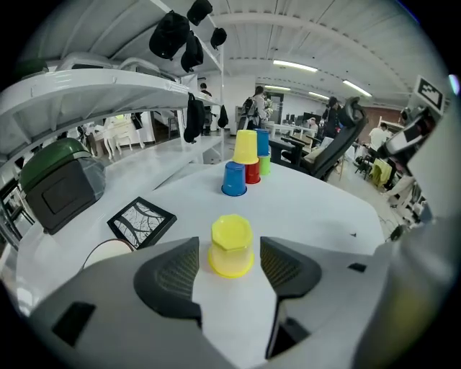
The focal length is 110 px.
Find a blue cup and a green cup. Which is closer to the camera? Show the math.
Blue cup: at (234, 179), depth ~ 26.7 cm
Green cup: at (265, 166), depth ~ 36.9 cm
Comparison: 26.7 < 36.9
Closer: blue cup
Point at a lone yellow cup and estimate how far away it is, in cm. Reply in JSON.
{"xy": [233, 246], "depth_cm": 10.1}
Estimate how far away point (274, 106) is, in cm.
432.1
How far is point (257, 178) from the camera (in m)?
0.33
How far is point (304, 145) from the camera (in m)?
0.87
